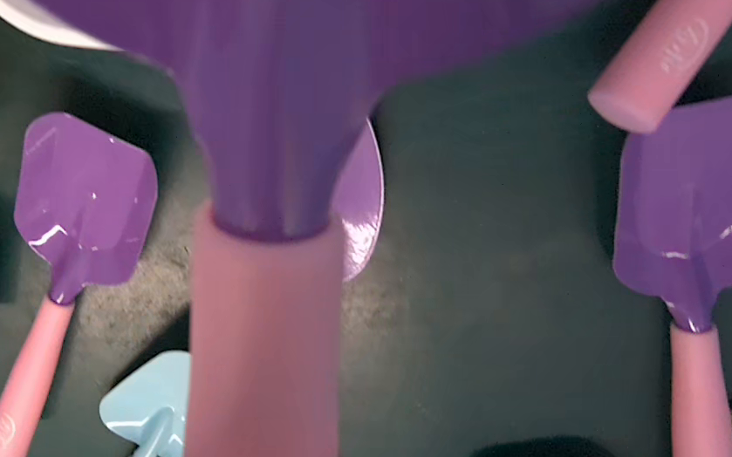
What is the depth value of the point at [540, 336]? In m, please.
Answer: 0.319
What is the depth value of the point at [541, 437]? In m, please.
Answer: 0.343
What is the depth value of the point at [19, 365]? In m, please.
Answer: 0.291
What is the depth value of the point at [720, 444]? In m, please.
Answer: 0.318
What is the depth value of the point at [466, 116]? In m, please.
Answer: 0.275
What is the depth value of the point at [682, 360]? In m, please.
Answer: 0.313
